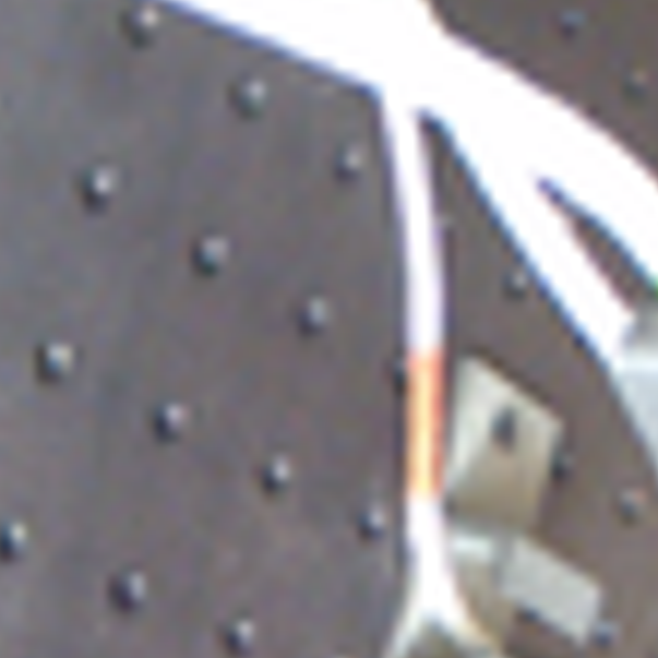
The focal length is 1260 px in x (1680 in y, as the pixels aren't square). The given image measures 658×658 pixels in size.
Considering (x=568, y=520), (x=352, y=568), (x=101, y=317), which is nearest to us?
(x=101, y=317)

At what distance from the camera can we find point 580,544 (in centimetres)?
29.1

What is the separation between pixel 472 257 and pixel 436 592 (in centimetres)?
5.5

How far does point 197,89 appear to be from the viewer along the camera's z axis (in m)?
0.233

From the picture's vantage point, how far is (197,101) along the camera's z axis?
0.233 meters

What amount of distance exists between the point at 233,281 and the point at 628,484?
0.116 meters

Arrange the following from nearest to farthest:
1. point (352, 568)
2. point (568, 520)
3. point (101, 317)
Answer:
1. point (101, 317)
2. point (352, 568)
3. point (568, 520)

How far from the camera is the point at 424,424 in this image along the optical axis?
0.832 feet

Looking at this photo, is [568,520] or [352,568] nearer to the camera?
[352,568]

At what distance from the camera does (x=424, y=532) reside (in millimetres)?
257

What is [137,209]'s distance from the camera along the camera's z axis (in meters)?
0.226

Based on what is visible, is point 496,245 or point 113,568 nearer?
point 113,568

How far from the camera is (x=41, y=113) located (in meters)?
0.215

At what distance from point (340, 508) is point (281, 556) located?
0.61 inches

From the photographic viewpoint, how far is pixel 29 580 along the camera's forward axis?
0.703 ft

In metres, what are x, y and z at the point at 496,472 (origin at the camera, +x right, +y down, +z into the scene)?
(0.037, 0.024, 0.272)

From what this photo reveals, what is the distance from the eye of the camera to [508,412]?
27.5cm

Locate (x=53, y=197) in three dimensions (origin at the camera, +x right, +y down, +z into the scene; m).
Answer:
(-0.048, -0.017, 0.217)

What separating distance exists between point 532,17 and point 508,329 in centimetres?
5.4

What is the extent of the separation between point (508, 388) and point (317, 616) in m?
0.059

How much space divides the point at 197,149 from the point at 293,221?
0.077 feet

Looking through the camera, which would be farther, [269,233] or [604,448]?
[604,448]

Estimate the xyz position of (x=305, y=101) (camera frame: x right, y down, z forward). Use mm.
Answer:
(-5, -34, 246)
